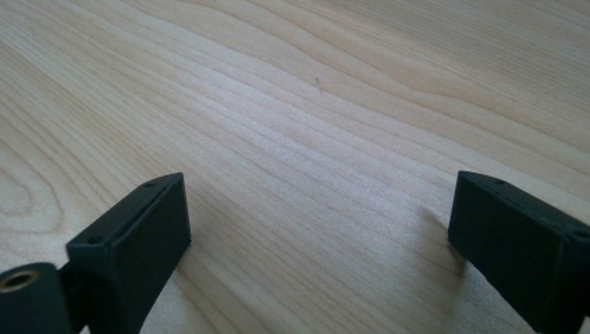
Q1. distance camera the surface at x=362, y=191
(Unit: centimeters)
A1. It's about 10.8 centimeters away.

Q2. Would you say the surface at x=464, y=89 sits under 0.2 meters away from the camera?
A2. Yep

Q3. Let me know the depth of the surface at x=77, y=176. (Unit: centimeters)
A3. Somewhere near 11.0 centimeters.

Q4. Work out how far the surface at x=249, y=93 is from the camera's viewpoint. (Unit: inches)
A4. Maybe 5.1 inches.

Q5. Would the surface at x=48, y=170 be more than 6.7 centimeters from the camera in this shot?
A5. Yep

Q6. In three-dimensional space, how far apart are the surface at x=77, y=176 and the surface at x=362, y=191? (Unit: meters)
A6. My estimate is 0.104 meters.

